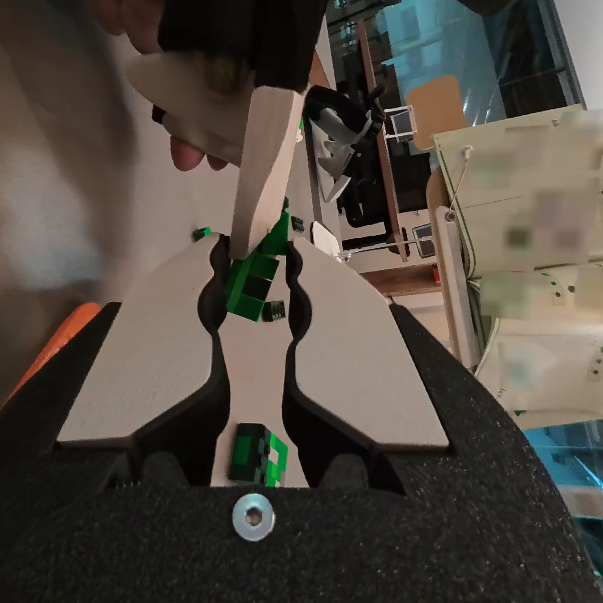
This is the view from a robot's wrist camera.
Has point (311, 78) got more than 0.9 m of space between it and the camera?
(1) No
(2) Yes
(1)

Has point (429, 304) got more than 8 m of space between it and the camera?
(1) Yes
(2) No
(2)

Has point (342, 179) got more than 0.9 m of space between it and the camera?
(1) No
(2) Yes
(1)

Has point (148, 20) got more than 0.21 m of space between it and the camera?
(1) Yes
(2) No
(2)

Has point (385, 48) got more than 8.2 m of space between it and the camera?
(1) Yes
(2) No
(2)

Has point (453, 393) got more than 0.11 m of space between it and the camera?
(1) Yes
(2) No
(2)

